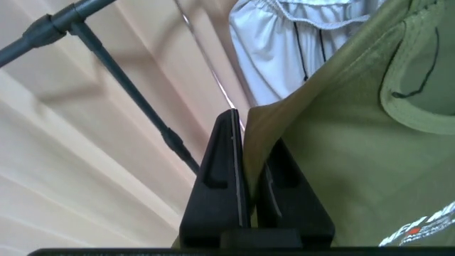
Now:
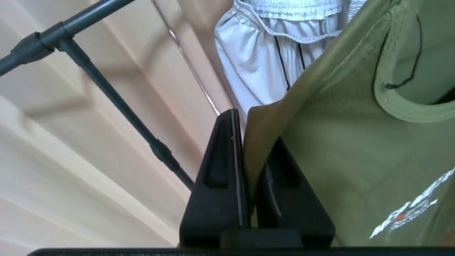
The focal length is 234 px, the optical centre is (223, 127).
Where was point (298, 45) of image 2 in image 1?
[319, 31]
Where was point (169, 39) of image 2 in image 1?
[182, 24]
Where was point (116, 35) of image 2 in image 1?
[129, 21]
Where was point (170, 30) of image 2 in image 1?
[183, 15]
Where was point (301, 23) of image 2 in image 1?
[323, 7]
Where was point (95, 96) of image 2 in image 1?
[107, 83]
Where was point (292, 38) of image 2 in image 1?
[313, 24]
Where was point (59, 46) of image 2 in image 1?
[71, 29]
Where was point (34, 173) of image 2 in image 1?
[48, 158]
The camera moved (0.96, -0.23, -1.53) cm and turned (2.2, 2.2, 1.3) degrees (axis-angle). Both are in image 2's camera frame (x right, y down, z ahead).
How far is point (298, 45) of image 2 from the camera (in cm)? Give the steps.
Same point in image 1: (319, 31)
Lens distortion: small
Without the rotation = (319, 31) rotated by (-2.2, -2.2, -1.3) degrees = (305, 41)
Disparity in x = 305 - 298 = 7 px, too small to triangulate
Depth by eye ≈ 45.7 cm
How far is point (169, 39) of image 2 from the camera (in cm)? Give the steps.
Same point in image 1: (182, 24)
Lens distortion: small
Without the rotation = (182, 24) rotated by (-2.2, -2.2, -1.3) degrees = (171, 35)
Disparity in y = 35 - 39 = -4 px, too small to triangulate
Depth by eye ≈ 55.8 cm
